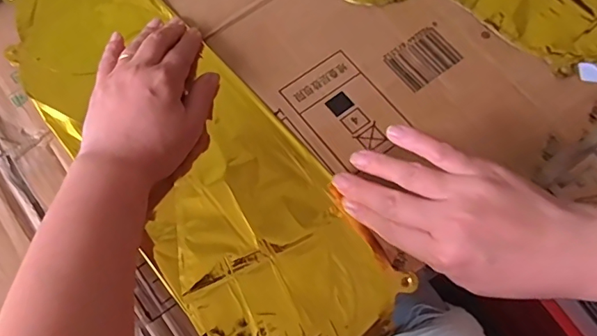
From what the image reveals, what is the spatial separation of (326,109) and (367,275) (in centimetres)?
13.2

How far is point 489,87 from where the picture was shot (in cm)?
43.4

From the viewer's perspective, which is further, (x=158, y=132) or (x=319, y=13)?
(x=319, y=13)

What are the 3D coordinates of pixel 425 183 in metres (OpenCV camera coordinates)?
(0.079, 0.010, 0.335)

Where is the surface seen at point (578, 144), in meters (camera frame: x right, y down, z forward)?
(0.212, -0.018, 0.427)

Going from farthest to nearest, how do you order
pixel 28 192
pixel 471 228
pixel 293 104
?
pixel 293 104, pixel 28 192, pixel 471 228

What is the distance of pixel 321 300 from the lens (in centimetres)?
34.6

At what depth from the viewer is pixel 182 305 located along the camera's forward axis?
0.33 meters

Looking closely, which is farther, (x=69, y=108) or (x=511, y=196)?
(x=69, y=108)

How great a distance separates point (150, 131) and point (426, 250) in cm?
19.6

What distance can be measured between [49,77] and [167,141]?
0.434 ft

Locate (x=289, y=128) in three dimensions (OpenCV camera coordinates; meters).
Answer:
(-0.009, -0.031, 0.393)

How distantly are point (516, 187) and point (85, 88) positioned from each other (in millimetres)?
317

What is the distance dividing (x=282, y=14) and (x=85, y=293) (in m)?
0.29

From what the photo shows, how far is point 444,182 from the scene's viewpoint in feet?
1.08

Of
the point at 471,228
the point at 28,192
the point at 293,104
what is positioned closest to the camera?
the point at 471,228

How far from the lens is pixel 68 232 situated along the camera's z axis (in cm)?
26.2

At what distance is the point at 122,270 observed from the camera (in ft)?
0.87

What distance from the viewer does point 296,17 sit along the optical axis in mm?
433

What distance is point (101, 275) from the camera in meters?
0.25

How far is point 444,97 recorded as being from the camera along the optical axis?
0.42 meters

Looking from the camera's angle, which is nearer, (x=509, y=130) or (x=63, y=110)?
(x=63, y=110)

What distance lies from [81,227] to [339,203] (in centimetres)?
19.0
